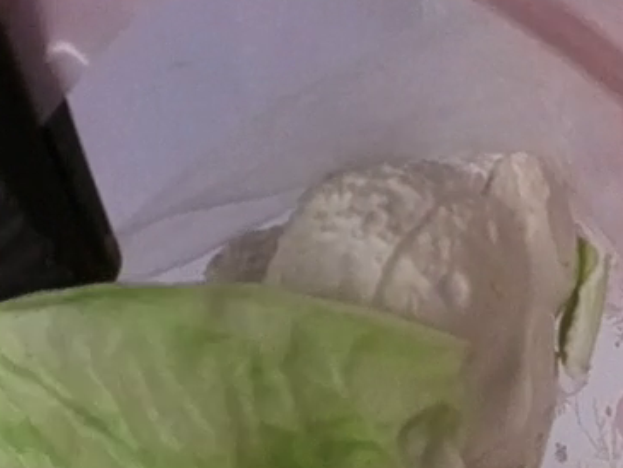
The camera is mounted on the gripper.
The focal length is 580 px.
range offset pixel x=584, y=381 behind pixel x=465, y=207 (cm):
28.4
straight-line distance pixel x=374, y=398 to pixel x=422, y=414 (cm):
0.8
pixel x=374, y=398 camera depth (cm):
6.9
